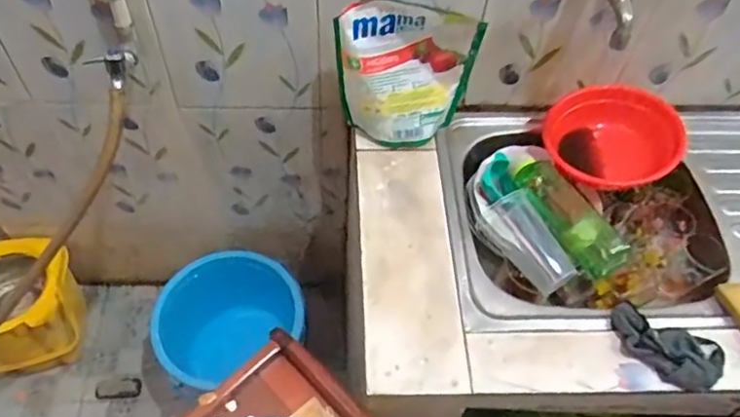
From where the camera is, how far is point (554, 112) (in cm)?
96.7

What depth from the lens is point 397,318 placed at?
786 mm

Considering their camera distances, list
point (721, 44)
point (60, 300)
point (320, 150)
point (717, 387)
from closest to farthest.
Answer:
point (717, 387) < point (721, 44) < point (320, 150) < point (60, 300)

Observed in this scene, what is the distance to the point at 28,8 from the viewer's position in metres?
0.837

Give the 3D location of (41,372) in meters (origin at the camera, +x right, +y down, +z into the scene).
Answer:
(-0.785, 0.391, 1.382)

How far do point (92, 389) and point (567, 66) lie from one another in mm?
1233

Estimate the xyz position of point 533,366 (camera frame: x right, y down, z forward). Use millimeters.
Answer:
(208, 203, 770)

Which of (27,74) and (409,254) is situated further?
(27,74)

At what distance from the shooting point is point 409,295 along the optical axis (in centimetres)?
80.8

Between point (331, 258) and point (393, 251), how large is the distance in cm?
51.9

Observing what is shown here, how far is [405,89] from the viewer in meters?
0.880

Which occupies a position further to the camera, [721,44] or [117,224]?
[117,224]

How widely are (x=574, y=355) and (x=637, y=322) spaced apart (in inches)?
3.70

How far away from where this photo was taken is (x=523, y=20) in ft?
2.891

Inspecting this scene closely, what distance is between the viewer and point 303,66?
3.050ft

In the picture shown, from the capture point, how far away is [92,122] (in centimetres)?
103.3

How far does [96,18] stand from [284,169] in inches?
16.95

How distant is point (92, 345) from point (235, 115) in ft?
2.573

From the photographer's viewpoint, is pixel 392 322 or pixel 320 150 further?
pixel 320 150

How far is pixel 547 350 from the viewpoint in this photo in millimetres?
774

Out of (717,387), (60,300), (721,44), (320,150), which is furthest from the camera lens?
(60,300)

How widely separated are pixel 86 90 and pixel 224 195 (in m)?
0.354

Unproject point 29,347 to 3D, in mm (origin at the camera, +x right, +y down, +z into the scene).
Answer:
(-757, 308, 1286)
